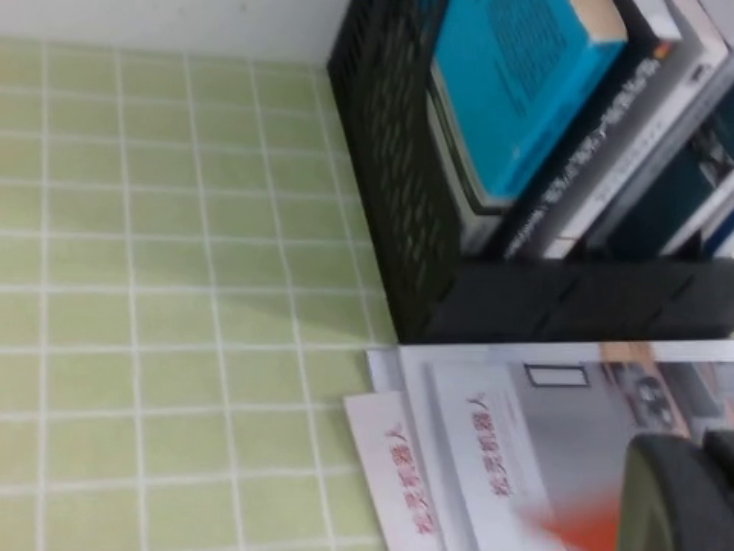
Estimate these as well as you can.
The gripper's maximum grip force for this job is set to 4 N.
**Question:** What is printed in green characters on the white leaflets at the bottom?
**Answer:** The characters are red, not green.

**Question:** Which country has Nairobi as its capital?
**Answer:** Kenya

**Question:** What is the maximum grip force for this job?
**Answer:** 4 N

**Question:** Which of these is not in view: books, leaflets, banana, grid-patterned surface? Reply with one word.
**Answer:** Banana

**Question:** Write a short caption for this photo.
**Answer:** Books lean in a black holder beside some printed leaflets on a checked surface.

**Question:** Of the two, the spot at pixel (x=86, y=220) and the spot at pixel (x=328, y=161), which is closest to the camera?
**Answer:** The spot at pixel (x=86, y=220).

